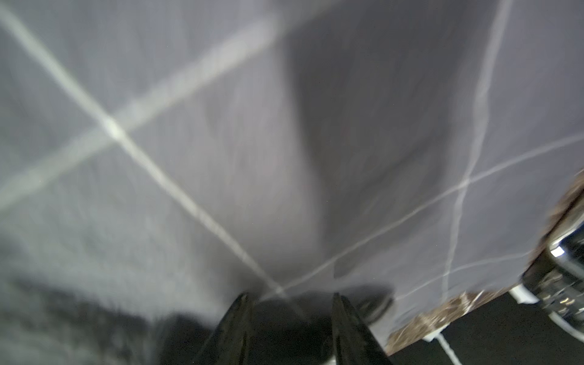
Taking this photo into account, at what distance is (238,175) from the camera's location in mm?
63

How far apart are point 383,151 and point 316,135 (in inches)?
1.11

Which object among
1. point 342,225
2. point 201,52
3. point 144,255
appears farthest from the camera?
point 342,225

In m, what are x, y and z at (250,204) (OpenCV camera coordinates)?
(-0.013, 0.006, 0.071)

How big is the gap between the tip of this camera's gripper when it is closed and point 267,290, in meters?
0.013

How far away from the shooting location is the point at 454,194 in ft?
0.332

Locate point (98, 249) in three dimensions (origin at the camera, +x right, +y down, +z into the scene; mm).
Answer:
(-59, 18, 63)

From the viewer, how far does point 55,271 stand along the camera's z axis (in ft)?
0.204

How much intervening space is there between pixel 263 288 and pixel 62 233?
0.244ft

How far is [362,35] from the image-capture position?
0.169 feet

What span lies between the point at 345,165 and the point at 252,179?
1.32 inches

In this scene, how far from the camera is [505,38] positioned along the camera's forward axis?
0.062 meters

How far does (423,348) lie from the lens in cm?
33.2

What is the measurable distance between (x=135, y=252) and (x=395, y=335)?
0.880 ft

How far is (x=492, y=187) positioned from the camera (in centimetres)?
10.6

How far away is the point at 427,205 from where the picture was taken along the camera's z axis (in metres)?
0.101

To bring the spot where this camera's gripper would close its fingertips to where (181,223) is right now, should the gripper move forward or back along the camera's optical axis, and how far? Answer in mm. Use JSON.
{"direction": "back", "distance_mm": 29}

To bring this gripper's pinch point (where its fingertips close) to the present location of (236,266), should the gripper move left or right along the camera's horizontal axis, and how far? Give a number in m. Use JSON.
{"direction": "left", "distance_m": 0.023}

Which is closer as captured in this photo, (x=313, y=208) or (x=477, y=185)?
(x=313, y=208)

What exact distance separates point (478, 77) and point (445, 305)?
236mm

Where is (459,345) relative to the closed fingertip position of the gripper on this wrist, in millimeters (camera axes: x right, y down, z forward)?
(267, 183, 226)

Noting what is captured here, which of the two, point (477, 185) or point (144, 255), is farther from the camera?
point (477, 185)

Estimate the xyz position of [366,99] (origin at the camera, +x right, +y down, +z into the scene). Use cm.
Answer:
(2.3, -2.5, 6.2)

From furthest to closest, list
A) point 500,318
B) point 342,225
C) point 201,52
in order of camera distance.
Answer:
point 500,318
point 342,225
point 201,52

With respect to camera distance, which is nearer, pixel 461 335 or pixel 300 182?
pixel 300 182

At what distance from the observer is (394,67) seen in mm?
59

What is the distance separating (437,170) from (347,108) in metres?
0.055
